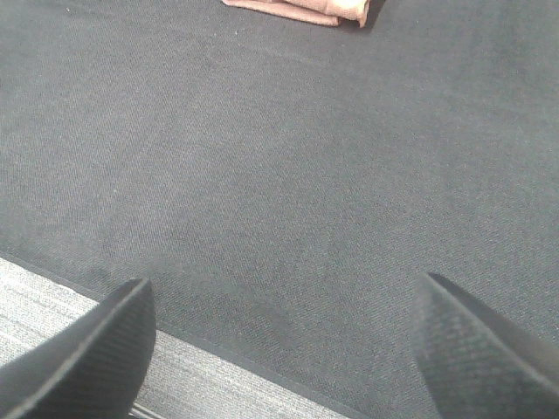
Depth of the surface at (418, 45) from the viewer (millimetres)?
437
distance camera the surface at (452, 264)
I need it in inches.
13.2
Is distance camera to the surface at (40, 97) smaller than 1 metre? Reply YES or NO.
YES
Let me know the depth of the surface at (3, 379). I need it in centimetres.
7.2
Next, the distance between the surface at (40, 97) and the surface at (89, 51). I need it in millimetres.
72
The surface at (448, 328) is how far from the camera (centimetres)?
9.8
